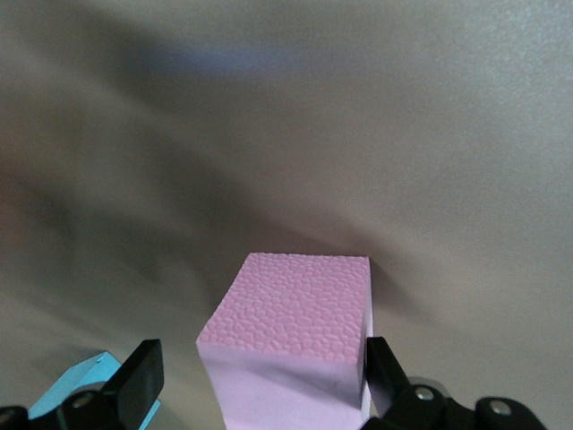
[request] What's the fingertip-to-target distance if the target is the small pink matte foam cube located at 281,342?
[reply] 1.8 in
